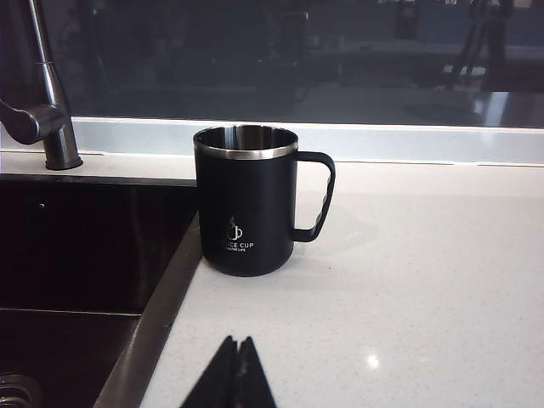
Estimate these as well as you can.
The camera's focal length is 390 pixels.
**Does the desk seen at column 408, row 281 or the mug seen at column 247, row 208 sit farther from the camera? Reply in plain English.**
Comparing the desk seen at column 408, row 281 with the mug seen at column 247, row 208, the object at greater depth is the desk.

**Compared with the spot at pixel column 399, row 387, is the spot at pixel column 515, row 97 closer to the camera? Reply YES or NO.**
NO

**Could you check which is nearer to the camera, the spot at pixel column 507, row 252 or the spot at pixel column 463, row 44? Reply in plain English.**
Comparing how far the spot at pixel column 507, row 252 and the spot at pixel column 463, row 44 are from the camera, the nearer is the spot at pixel column 507, row 252.

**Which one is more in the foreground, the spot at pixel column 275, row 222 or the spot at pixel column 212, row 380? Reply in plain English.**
Checking the spot at pixel column 275, row 222 against the spot at pixel column 212, row 380, the one with less depth is the spot at pixel column 212, row 380.

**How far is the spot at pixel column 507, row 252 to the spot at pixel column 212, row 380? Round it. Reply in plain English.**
Between the spot at pixel column 507, row 252 and the spot at pixel column 212, row 380, the distance is 15 in.

